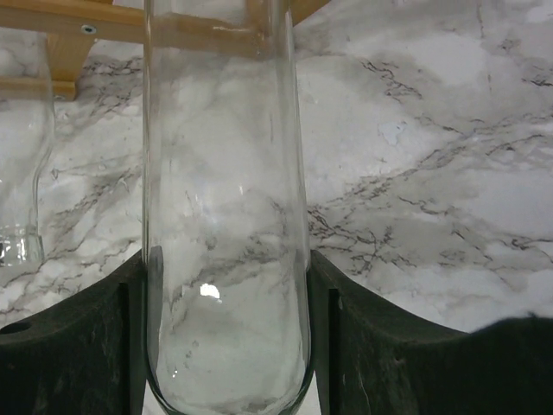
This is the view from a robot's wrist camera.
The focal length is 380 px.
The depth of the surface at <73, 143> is 0.270 metres.
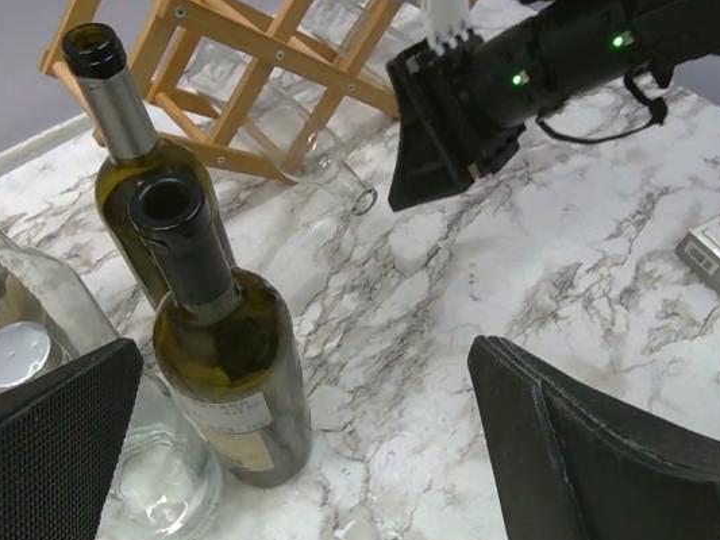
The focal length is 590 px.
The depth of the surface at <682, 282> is 0.542 metres.
